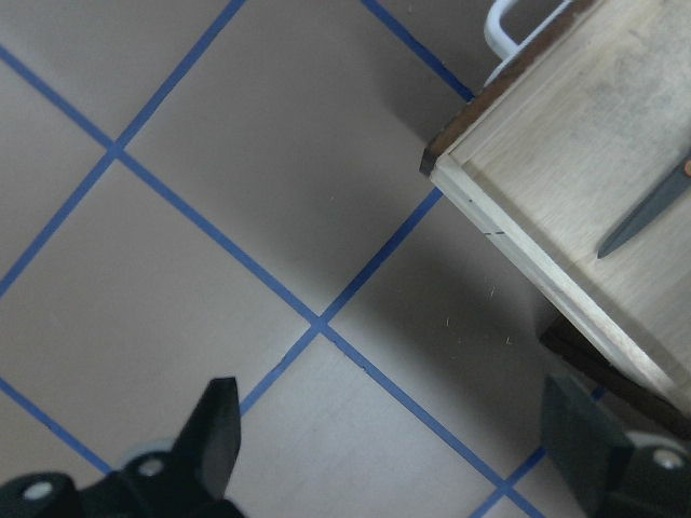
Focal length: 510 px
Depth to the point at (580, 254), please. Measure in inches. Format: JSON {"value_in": 13.0}
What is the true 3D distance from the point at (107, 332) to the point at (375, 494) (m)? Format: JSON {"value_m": 0.293}
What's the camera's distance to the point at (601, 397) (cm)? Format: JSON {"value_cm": 46.1}
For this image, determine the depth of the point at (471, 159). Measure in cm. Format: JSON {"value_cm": 33.6}
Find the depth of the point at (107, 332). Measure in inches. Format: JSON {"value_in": 18.5}
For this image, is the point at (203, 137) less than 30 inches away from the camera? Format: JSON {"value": true}
